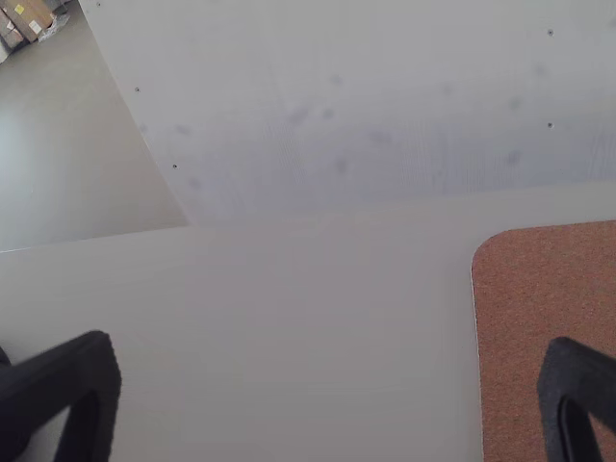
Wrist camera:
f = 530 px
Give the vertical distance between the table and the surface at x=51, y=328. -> 0.0 cm.
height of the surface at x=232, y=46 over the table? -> 4.3 cm.
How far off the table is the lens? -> 30.6 cm.
